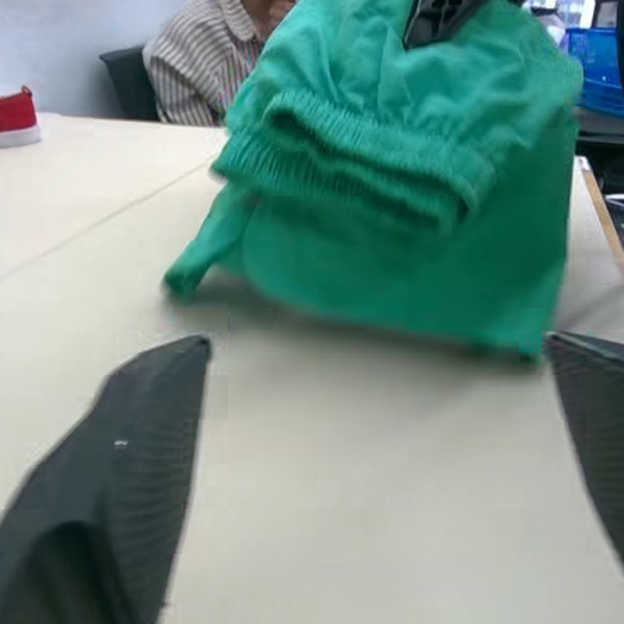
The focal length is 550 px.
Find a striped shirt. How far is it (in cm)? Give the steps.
Position in the image: (207, 49)
Edges: (158, 110), (248, 17)
Apparent size = √((248 - 158)² + (110 - 17)²) = 129 px
Physical size ≈ 23.2 cm
Depth = focal length · physical size / apparent size = 550 · 23.2 / 129 = 98.9 cm
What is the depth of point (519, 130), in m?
0.24
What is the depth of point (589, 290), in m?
0.35
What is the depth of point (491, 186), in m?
0.24
